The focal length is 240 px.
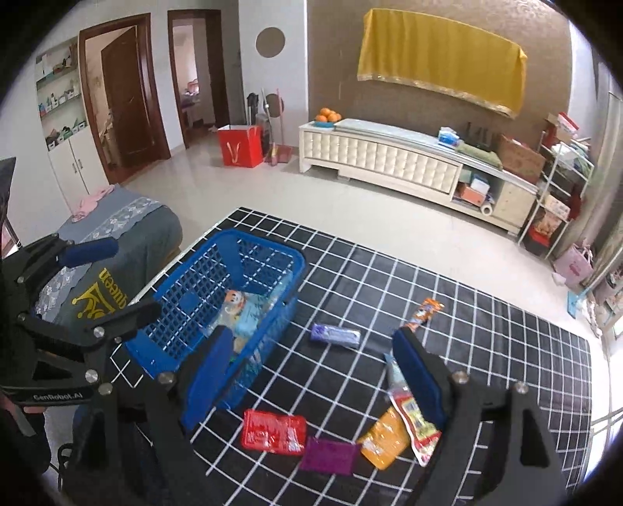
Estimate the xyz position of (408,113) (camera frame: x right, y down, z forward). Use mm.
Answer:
(712, -1120, 1405)

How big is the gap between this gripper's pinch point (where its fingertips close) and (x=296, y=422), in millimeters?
247

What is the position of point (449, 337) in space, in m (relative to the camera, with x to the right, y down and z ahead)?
(0.254, 0.135, 0.375)

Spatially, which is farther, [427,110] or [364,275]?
[427,110]

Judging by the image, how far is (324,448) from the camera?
256mm

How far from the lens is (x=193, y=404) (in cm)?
6.6

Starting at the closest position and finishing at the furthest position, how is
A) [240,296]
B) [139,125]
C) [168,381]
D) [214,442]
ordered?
[168,381], [214,442], [240,296], [139,125]

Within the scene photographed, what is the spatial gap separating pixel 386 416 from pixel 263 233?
1.565 feet

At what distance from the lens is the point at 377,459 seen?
0.788 feet

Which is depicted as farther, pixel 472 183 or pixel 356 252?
pixel 472 183

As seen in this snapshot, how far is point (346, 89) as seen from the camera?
4.884ft

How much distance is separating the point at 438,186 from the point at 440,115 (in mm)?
569

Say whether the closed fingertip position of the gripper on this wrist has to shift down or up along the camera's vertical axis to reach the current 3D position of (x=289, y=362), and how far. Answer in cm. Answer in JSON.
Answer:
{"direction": "down", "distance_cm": 11.9}

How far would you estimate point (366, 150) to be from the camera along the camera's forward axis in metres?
1.44

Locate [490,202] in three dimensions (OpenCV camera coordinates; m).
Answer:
(1.196, -0.418, 1.233)

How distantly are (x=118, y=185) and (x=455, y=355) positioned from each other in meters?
1.57

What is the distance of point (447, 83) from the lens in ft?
3.41

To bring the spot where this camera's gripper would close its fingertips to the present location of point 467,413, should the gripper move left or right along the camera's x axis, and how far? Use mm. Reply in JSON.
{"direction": "right", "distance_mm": 48}

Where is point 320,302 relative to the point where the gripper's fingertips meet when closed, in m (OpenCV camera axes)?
(0.014, 0.033, 0.310)

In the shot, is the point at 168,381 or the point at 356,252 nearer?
the point at 168,381

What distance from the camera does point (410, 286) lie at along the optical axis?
0.46 metres

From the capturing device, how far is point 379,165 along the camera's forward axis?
4.815ft

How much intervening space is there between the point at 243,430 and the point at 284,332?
0.18m

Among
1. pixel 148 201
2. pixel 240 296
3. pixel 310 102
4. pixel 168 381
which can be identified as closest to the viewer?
pixel 168 381

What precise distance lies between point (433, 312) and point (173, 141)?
3.21 meters

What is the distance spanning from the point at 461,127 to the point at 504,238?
850 millimetres

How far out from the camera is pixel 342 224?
132.6 centimetres
